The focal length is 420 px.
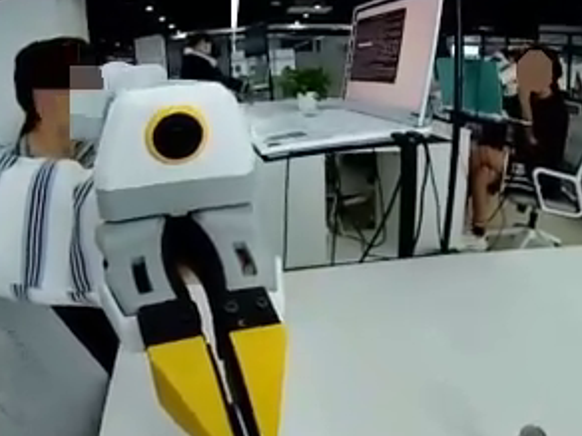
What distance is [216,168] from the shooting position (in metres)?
0.194

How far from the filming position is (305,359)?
15.59 inches

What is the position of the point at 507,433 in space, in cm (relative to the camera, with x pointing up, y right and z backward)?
(-16.6, 18.7, -28.8)

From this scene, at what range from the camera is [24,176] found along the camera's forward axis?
10.27 inches

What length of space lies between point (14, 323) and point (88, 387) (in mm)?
97

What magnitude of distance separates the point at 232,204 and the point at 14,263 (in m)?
0.173

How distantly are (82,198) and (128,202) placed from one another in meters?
0.096

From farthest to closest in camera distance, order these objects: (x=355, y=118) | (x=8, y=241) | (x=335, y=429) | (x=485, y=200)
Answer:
(x=485, y=200) > (x=355, y=118) > (x=335, y=429) > (x=8, y=241)

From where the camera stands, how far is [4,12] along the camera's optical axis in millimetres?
3285

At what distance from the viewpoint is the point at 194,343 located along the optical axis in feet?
0.446

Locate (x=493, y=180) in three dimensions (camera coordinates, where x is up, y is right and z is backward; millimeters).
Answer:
(269, 1135, -2220)

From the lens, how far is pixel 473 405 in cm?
32.4

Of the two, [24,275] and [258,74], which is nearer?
[24,275]

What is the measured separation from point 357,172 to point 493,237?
1.008 meters

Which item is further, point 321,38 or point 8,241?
point 321,38

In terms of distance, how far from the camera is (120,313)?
0.149 meters

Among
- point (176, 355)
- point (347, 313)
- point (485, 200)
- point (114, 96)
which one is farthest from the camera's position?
point (485, 200)

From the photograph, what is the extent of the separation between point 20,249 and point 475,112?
6.035 feet

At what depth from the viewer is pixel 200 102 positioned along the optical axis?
0.580 ft

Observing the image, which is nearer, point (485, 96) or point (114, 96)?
point (114, 96)

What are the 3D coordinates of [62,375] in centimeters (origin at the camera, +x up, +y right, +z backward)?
(-13.4, -20.9, -32.6)

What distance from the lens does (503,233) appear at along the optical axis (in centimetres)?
227.4

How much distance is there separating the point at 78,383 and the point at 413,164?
0.728 meters
